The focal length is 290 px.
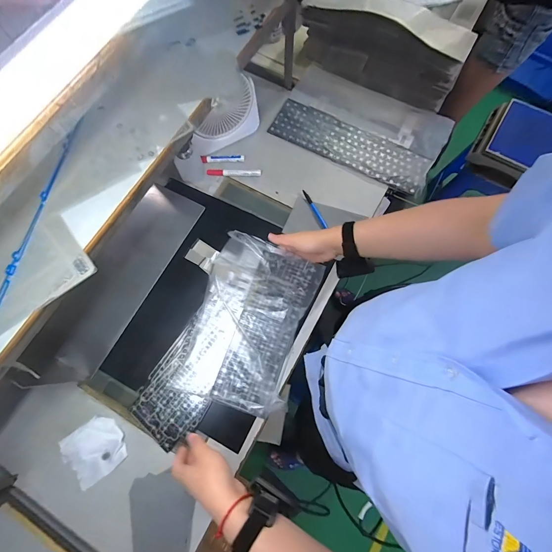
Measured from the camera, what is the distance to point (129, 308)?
0.715 meters

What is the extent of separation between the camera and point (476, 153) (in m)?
1.203

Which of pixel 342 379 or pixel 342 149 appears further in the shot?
pixel 342 149

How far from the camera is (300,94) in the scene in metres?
0.867

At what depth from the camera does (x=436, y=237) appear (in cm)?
45.1

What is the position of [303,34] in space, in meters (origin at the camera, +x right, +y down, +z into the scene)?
(0.082, -0.706, 0.854)

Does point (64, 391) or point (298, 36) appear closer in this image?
point (64, 391)

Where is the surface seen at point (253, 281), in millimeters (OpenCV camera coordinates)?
(-49, 12, 654)

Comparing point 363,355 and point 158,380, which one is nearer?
point 363,355

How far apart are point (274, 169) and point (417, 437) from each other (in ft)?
2.292

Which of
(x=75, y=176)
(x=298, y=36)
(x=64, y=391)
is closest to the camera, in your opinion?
(x=75, y=176)

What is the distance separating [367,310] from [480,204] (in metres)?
0.214

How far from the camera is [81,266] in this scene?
1.445 ft

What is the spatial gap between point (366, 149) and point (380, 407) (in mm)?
713

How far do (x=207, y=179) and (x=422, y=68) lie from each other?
2.118ft

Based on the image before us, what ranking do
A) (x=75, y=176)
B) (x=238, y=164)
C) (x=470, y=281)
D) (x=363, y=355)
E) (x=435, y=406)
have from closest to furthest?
(x=435, y=406) → (x=470, y=281) → (x=363, y=355) → (x=75, y=176) → (x=238, y=164)

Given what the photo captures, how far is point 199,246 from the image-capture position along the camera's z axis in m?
0.720

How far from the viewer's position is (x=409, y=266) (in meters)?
0.563

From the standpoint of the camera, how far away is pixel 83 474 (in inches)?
22.77

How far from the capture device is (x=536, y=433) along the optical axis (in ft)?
0.498

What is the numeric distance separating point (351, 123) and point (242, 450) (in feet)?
2.847

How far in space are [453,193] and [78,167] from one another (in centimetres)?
149.9

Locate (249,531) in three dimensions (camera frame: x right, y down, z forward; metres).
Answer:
(-0.032, 0.312, 0.356)
